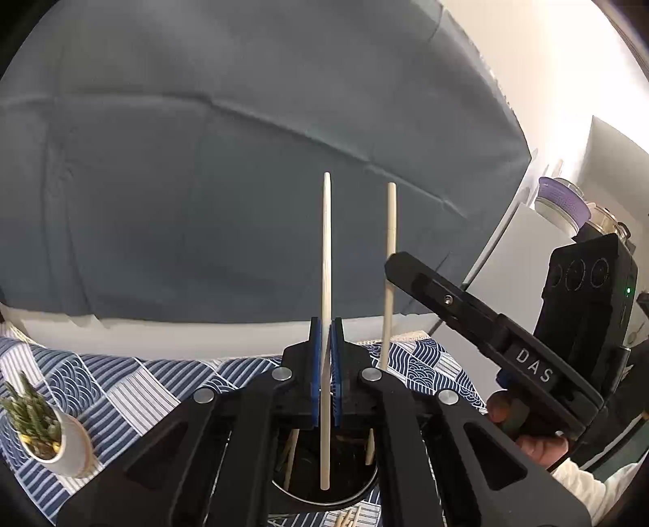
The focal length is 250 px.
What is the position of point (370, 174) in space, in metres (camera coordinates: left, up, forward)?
(-0.064, 0.124, 0.324)

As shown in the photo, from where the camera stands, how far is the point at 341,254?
396 mm

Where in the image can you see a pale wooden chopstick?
[325,251]

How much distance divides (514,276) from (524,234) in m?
0.140

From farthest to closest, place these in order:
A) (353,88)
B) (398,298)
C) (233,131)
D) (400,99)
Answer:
(398,298), (400,99), (353,88), (233,131)

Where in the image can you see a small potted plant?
(45, 434)

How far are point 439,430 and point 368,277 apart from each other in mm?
418

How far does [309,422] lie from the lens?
0.065 meters

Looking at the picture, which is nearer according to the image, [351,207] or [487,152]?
[351,207]

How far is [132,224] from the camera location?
0.713 ft

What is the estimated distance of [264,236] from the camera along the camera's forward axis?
0.313 metres

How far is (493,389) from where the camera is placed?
24.16 inches

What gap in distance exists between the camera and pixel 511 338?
75 mm

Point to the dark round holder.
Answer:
(325, 493)

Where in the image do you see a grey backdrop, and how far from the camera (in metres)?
(203, 162), 0.221 metres

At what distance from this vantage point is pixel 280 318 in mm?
432

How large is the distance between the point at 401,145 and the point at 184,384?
44.4cm

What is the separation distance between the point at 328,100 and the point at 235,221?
0.178 metres

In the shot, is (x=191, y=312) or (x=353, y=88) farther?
(x=191, y=312)

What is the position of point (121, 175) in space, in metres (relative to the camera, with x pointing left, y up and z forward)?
(0.207, 0.091, 0.181)

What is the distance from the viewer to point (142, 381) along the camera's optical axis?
232mm
